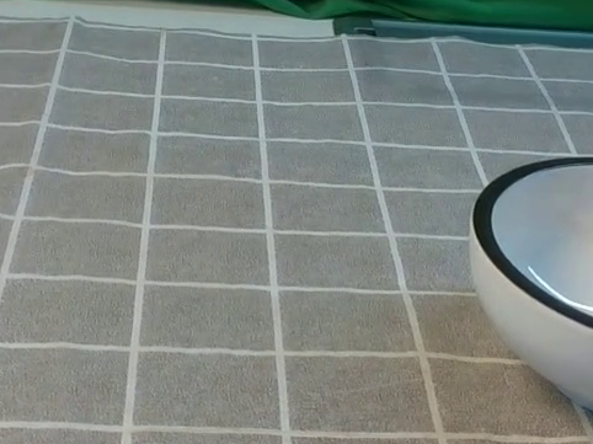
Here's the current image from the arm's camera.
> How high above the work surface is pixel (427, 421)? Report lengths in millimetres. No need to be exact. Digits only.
0
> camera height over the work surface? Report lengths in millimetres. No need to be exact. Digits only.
223
